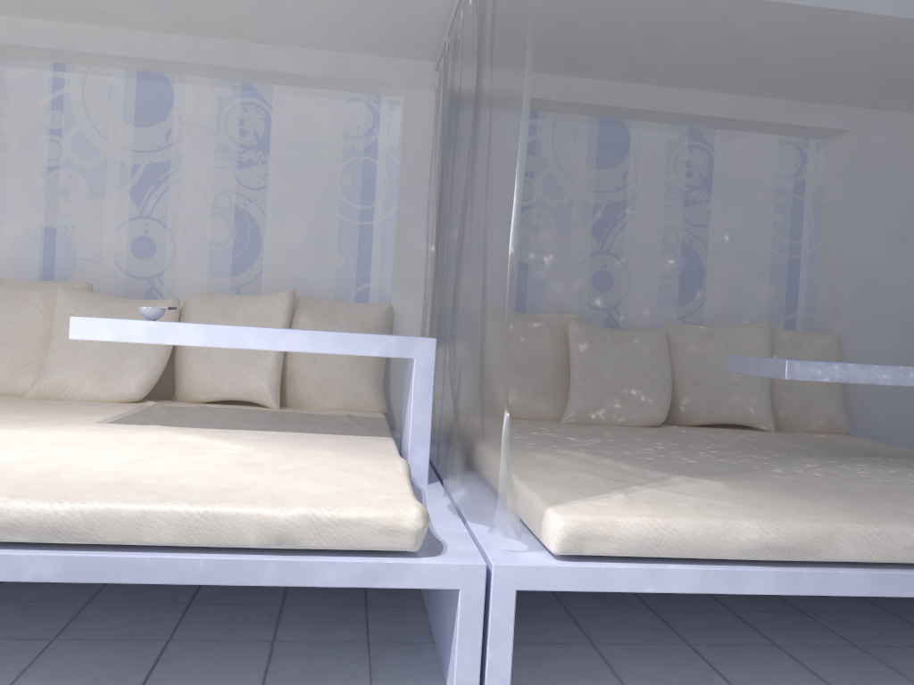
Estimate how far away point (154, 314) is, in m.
2.532
